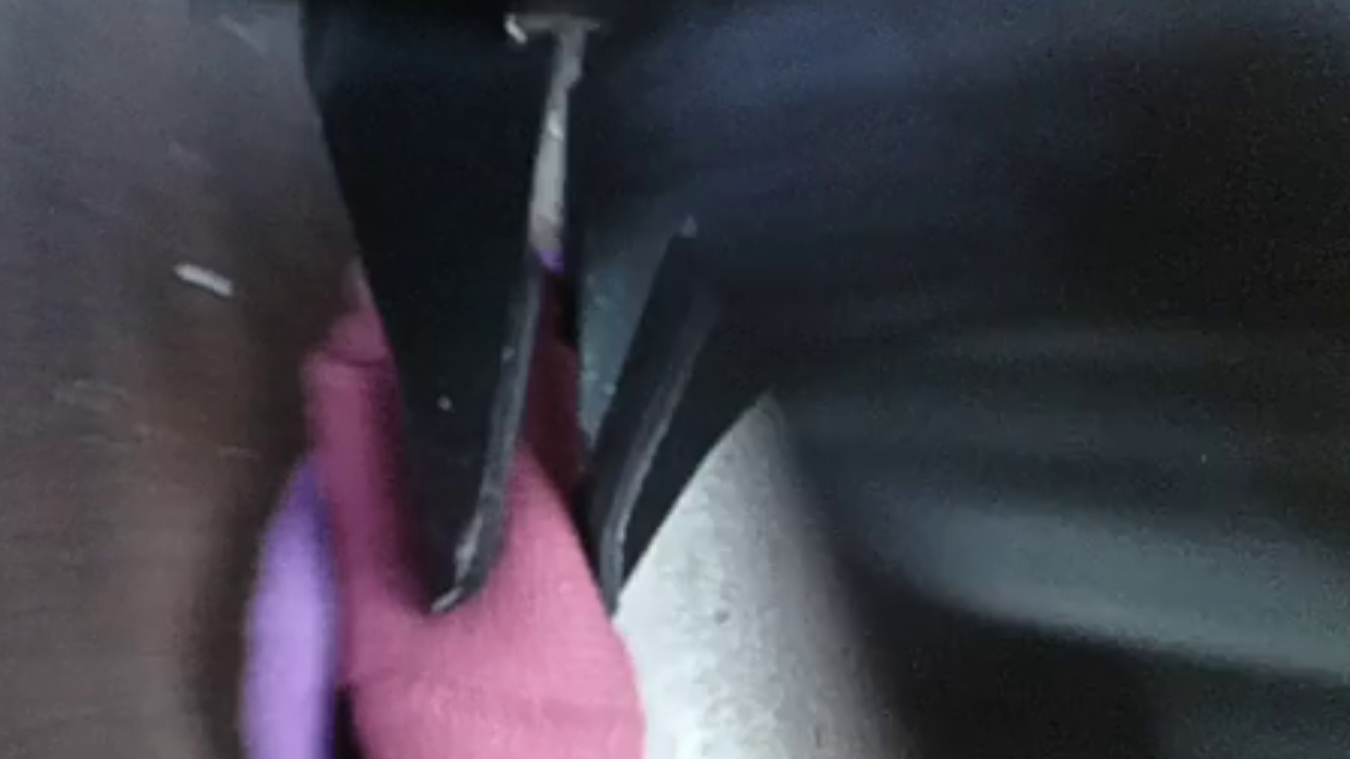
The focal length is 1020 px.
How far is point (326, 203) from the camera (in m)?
0.166
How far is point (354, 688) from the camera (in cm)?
12.8
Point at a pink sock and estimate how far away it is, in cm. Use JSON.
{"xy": [498, 709], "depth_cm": 12.1}
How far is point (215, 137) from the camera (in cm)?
16.4
